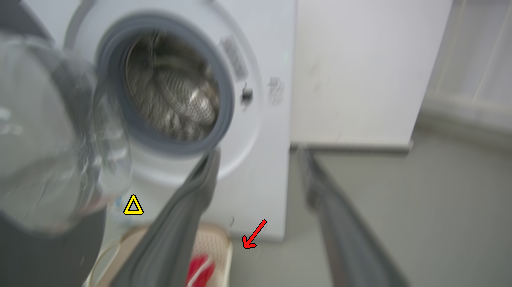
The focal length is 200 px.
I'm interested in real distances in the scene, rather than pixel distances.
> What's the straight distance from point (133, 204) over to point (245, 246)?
39.6 cm
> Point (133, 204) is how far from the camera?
64.9 cm
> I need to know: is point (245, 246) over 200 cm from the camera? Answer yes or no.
no
